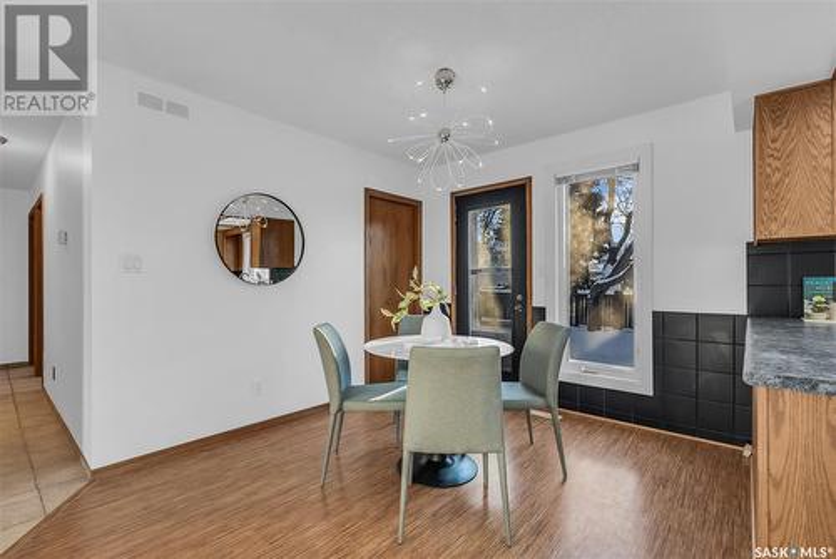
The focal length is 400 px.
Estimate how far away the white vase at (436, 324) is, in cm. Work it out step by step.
Endpoints: (437, 303), (437, 340)
True size ~ 24.7 cm
Size in the image = 340 - 303 = 37 px
Depth = focal length * true size / size in the image = 400 * 24.7 / 37 = 267.0 cm
